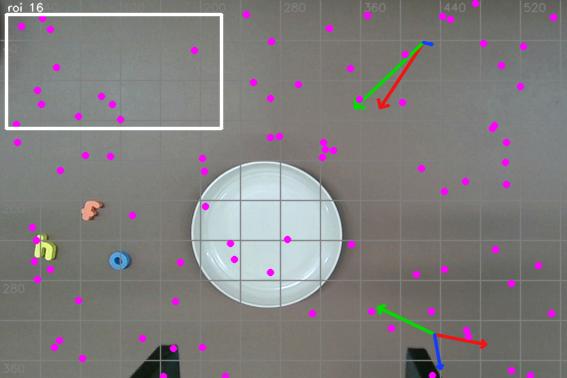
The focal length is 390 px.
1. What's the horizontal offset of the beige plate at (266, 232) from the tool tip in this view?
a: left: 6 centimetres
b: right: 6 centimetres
a: left: 6 centimetres
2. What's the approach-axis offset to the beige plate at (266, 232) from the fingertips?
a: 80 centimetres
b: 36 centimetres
b: 36 centimetres
